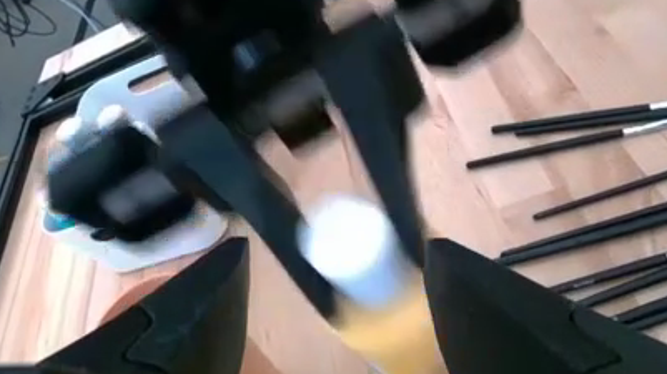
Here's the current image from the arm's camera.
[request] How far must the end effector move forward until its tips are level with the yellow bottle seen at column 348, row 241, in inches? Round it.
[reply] Approximately 2 inches.
